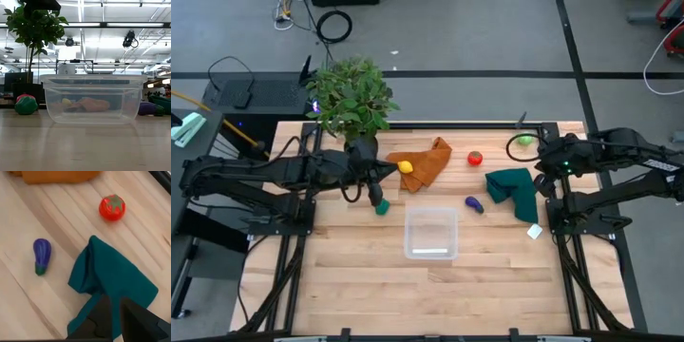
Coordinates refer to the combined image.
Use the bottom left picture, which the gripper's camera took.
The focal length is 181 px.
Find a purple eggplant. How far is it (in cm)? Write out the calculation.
Pixel: (41, 253)
Edges: (41, 238), (44, 273)
Size in pixels = √((44 − 41)² + (273 − 238)²) = 35 px
Physical size ≈ 7.1 cm
Depth = focal length × physical size ÷ size in pixels = 181 × 7.1 ÷ 35 = 36.7 cm
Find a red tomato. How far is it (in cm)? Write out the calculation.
Pixel: (112, 207)
Edges: (112, 194), (112, 221)
Size in pixels = 221 − 194 = 27 px
Physical size ≈ 5.3 cm
Depth = focal length × physical size ÷ size in pixels = 181 × 5.3 ÷ 27 = 35.5 cm
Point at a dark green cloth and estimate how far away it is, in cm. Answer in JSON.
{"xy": [110, 284], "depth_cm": 32.0}
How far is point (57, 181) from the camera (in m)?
0.399
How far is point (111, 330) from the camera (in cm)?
6.7
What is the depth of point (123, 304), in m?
0.094
